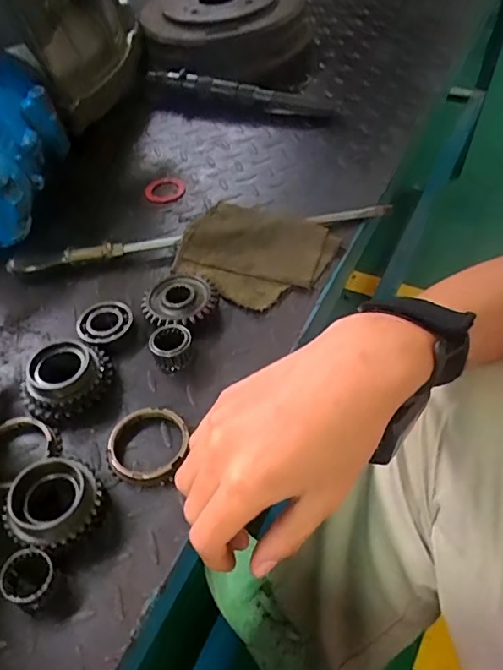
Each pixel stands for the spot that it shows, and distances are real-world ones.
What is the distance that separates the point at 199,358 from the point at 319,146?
331 mm

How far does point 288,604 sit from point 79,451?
345mm

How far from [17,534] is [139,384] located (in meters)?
0.153

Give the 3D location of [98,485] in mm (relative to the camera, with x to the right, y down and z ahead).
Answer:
(-105, 103, 333)

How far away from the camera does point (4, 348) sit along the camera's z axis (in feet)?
1.475

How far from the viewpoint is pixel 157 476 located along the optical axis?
34.6cm

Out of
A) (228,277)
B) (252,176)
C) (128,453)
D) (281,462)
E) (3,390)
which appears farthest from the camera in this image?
(252,176)

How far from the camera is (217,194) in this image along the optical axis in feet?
1.946

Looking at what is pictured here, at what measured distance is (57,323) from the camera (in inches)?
18.41

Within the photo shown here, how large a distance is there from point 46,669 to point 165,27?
2.611 feet

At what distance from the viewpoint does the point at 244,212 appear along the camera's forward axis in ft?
1.802

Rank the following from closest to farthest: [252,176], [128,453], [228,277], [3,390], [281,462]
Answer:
[281,462]
[128,453]
[3,390]
[228,277]
[252,176]

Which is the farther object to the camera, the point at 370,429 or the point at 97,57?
the point at 97,57

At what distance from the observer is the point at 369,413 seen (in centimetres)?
25.9

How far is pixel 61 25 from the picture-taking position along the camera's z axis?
616mm

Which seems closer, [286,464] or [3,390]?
[286,464]

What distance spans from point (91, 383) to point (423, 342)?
25.2cm

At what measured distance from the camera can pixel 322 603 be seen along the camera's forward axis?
0.545 m

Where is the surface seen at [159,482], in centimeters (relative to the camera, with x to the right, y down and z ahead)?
(-6.6, 10.6, 35.1)

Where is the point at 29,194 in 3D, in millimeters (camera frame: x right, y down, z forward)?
(-227, -141, 521)

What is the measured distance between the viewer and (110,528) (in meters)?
0.327

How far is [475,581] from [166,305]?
328 mm
